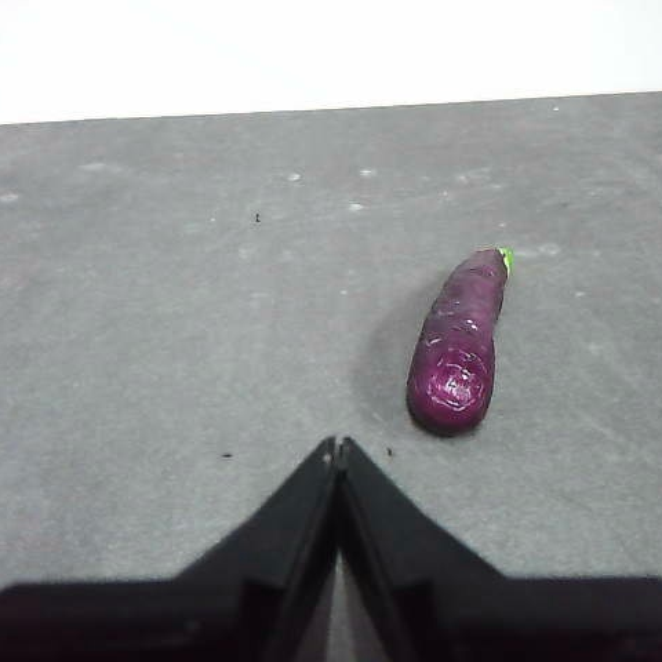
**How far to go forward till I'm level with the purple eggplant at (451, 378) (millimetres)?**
The purple eggplant at (451, 378): 129 mm.

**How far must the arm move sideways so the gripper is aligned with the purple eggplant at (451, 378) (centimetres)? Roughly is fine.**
Around 5 cm to the right.

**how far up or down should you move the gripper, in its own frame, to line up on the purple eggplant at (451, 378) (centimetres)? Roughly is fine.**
Move 4 cm down.

